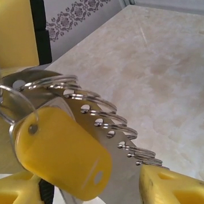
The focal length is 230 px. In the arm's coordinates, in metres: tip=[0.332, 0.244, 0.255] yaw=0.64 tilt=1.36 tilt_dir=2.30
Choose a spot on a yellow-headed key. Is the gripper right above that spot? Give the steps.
Yellow-headed key: pixel (63, 152)
Going straight down, the gripper lands at: (96, 176)
Error right in the picture ≈ -0.003 m
Error up in the picture ≈ -0.002 m
Picture right, in the arm's axes = (cos(yaw), sin(yaw)) = (cos(0.64), sin(0.64)) = (0.802, 0.597)
Picture up, in the arm's axes = (-sin(yaw), cos(yaw)) = (-0.597, 0.802)
Move = error right * picture right + error up * picture up = -0.003 * (0.802, 0.597) + (-0.002) * (-0.597, 0.802) = (-0.001, -0.003) m
Goal = tip + move = (0.332, 0.244) + (-0.001, -0.003) = (0.331, 0.241) m
Distance to move = sqrt((-0.001)^2 + (-0.003)^2) = 0.003 m
Lined up (within 0.02 m)? 0.003 < 0.02, so yes
